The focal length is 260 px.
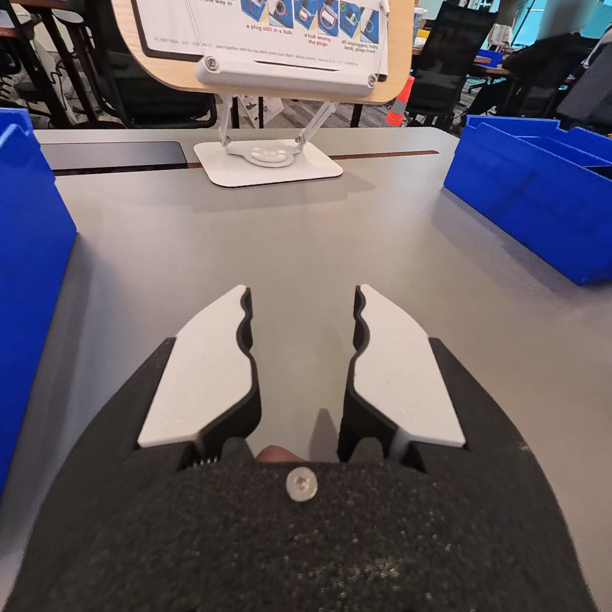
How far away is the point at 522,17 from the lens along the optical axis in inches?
145.55

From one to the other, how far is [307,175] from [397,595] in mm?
458

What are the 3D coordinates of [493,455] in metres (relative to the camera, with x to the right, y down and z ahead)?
(0.042, 0.033, 0.057)

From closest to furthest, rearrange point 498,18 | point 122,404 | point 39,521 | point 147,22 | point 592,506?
1. point 39,521
2. point 122,404
3. point 592,506
4. point 147,22
5. point 498,18

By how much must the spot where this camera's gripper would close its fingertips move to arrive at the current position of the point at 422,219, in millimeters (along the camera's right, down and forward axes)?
(171, -116, 231)

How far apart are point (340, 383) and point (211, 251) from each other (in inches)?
7.53

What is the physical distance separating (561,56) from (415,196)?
352.5cm

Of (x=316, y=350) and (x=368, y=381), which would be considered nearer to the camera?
(x=368, y=381)

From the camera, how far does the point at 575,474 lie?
172mm

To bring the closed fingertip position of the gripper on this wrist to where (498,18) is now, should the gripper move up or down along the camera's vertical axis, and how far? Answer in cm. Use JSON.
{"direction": "up", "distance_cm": 305.0}

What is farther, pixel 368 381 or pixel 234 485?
pixel 368 381

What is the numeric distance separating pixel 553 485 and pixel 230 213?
0.383 meters

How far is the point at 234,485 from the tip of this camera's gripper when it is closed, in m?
0.105

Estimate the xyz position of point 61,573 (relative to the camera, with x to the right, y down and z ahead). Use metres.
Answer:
(-0.040, 0.043, 0.042)

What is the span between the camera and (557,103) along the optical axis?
113.17 inches

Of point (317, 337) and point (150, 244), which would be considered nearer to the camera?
point (317, 337)

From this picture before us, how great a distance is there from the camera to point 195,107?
1400 mm

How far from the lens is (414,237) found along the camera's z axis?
1.119 feet

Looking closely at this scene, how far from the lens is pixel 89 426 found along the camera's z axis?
0.205 ft

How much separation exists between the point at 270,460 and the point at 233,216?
0.275 meters

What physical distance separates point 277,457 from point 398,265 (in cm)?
23.5

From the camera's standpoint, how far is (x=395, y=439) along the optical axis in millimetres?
64

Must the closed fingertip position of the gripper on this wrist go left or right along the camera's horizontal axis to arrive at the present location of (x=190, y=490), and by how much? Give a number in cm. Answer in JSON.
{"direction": "left", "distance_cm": 2.0}

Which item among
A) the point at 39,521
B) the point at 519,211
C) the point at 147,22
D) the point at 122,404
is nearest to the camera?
the point at 39,521

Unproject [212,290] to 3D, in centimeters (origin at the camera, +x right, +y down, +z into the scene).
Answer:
(-8.8, -1.5, 24.1)

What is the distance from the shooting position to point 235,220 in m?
0.319

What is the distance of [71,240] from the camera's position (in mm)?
254
